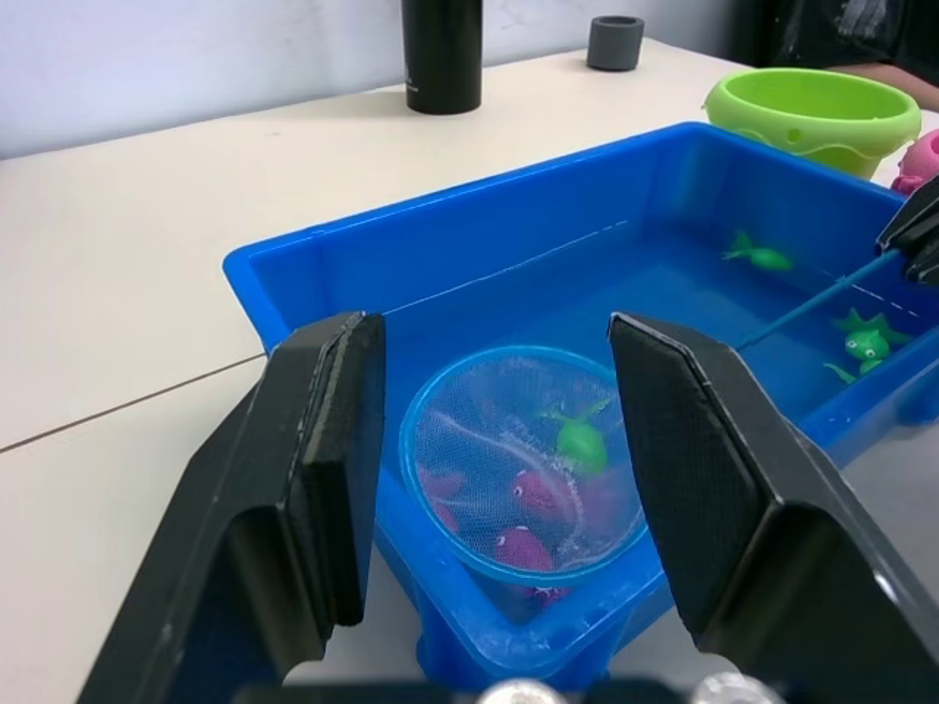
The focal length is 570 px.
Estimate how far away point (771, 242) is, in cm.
33.6
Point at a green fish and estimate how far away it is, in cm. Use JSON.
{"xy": [765, 257], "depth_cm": 33.5}
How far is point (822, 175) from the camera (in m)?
0.309
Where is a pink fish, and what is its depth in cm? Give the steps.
Pixel: (543, 492)
Opposite edges: (512, 490), (573, 499)
Apparent size = √((573 − 512)² + (499 − 490)²) = 62 px
Physical size ≈ 2.1 cm
Distance from the camera = focal length × physical size / apparent size = 570 × 2.1 / 62 = 19.3 cm
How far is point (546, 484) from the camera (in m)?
0.198
